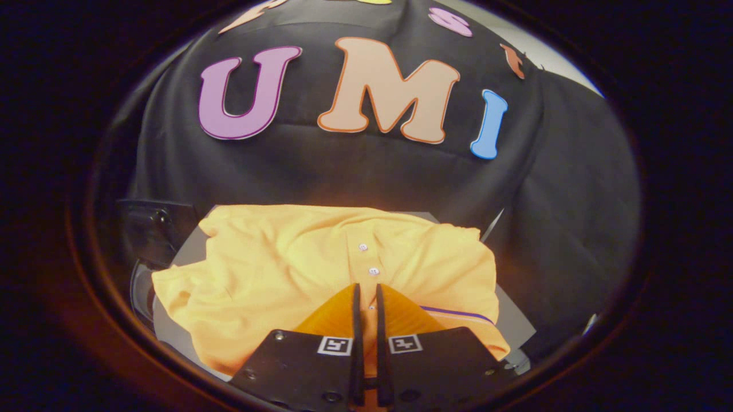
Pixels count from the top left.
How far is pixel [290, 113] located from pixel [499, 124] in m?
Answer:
0.636
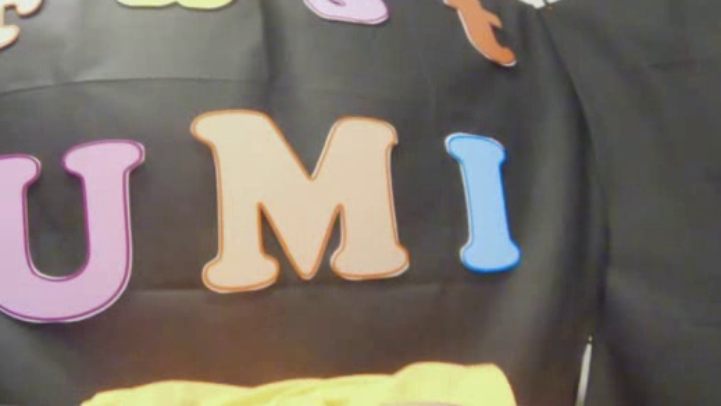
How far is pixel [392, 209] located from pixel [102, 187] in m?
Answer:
0.443
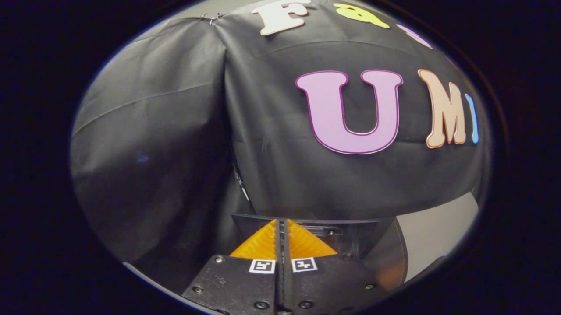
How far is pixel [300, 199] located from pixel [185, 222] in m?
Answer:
0.390
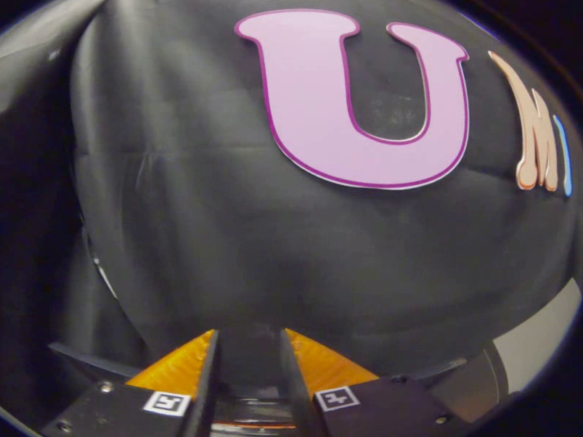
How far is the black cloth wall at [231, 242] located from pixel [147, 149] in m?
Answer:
0.182
